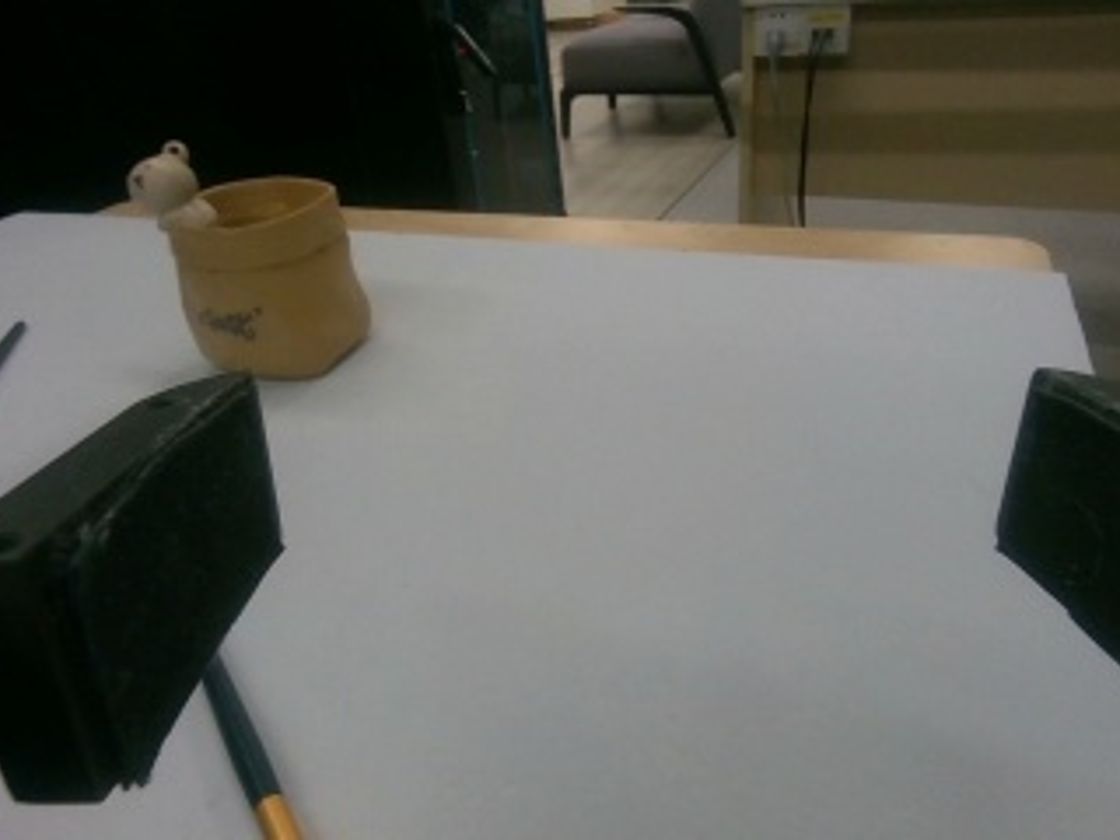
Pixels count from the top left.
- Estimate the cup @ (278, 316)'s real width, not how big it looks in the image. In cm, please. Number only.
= 7.9
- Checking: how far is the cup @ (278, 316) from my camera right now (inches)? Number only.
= 13.5
